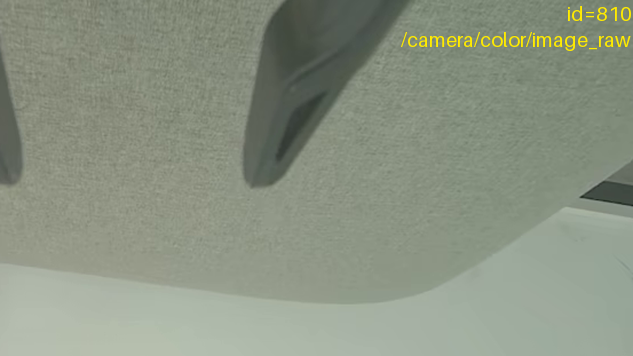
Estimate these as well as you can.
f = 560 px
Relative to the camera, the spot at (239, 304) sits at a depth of 27 in.
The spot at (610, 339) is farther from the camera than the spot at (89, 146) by 23 in.
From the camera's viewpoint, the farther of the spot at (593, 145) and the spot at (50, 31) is the spot at (593, 145).
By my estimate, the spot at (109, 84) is 10 in from the camera.
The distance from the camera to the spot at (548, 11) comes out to 11 in.
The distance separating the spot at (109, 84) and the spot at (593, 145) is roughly 11 in.
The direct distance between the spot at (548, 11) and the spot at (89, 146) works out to 9 in.
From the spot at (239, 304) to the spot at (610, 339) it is 21 in.
